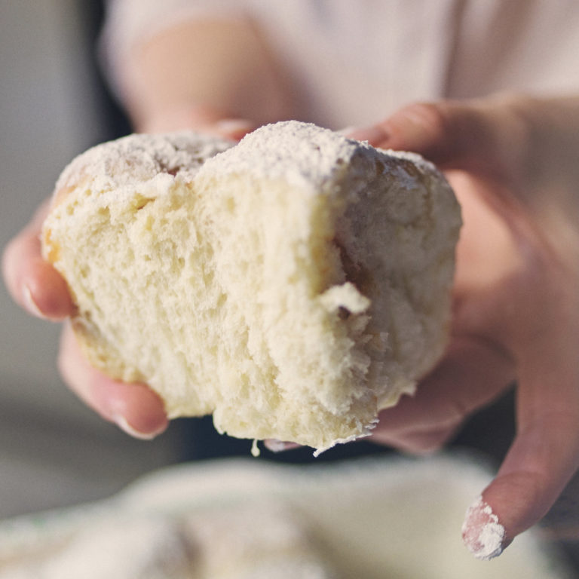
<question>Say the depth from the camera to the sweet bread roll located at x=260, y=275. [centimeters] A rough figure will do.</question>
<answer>About 19 centimeters.</answer>
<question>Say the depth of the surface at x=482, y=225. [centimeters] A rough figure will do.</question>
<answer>About 28 centimeters.</answer>
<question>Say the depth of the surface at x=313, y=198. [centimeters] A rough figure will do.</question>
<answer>About 18 centimeters.</answer>
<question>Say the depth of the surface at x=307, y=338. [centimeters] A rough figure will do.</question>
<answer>About 19 centimeters.</answer>
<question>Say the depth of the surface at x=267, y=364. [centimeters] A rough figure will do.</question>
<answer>About 20 centimeters.</answer>
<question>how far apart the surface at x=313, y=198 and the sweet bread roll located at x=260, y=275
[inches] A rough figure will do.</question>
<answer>Close to 1 inch.</answer>
